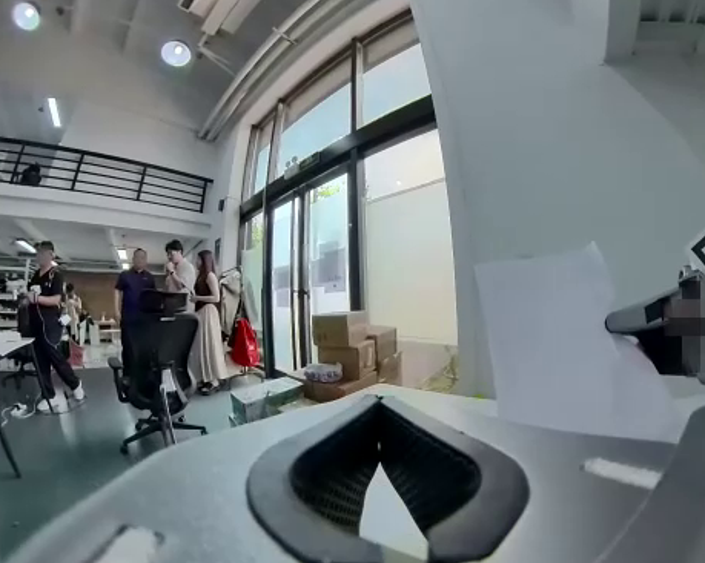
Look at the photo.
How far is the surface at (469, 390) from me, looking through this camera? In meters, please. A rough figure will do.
1.09 meters
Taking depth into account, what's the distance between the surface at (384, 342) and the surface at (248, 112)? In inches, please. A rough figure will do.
179 inches
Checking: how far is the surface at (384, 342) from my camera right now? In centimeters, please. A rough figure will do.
141 centimeters
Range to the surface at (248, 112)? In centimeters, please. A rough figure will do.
352 centimeters
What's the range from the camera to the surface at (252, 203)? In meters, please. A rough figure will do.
3.40 meters
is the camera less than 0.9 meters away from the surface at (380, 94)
no
